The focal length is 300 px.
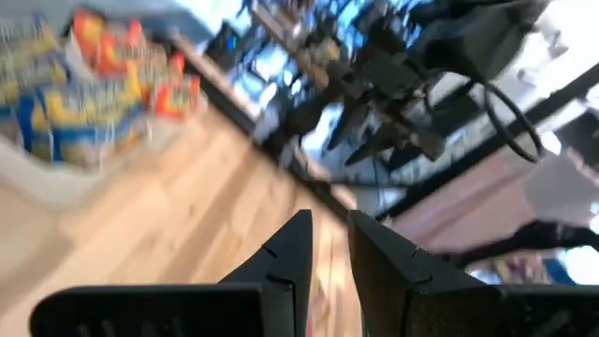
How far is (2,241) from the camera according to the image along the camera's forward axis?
29.8cm

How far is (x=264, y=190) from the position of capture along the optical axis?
2.387 feet

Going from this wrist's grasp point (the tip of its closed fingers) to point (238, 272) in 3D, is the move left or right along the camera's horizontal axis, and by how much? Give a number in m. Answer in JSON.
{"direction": "left", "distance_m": 0.024}

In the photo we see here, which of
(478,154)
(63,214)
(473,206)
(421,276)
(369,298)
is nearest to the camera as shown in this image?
(421,276)

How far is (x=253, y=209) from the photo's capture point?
2.128 feet

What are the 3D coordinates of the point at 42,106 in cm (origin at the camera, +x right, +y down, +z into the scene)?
(-26.0, -6.6, 30.0)

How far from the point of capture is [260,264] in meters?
0.066

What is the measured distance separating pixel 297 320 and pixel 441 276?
3.0cm

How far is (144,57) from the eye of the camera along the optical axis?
49.4cm

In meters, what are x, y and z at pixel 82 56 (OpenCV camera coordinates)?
(-0.322, -0.170, 0.439)

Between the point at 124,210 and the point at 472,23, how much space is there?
47.5cm

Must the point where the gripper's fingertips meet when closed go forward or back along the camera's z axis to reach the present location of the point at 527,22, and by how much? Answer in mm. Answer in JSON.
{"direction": "forward", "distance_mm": 195}

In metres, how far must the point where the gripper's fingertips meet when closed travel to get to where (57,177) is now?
0.340

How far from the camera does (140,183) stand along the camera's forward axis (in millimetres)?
468

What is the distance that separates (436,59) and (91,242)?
1.483ft

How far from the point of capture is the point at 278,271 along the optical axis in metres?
0.063

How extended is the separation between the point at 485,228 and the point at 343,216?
7.659ft

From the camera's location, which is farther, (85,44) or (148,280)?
(85,44)

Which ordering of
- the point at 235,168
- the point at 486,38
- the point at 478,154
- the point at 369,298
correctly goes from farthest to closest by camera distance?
the point at 478,154, the point at 235,168, the point at 486,38, the point at 369,298

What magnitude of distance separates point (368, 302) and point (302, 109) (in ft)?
2.231

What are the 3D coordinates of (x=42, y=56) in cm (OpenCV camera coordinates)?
(-32.0, -14.2, 36.8)

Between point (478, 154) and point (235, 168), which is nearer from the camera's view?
point (235, 168)

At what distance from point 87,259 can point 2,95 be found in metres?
0.193

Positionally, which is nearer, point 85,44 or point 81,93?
point 81,93

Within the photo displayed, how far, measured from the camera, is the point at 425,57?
0.343 metres

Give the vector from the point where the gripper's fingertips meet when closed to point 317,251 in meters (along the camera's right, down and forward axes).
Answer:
(0.026, 0.171, 0.622)

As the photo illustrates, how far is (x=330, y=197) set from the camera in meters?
0.882
